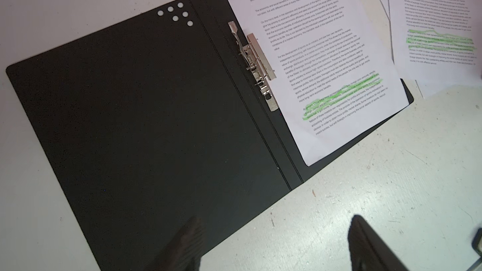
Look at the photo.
If you crop this photo a little at a time from the bottom edge, which of the metal spine clip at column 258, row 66 or the folder gets cut off first? Answer: the folder
Splitting the photo down the middle, which half would be wrong to throw away if the folder is needed, right or left? Answer: left
Would pulling the metal spine clip toward the folder mean dragging it to the left in the image? Answer: yes
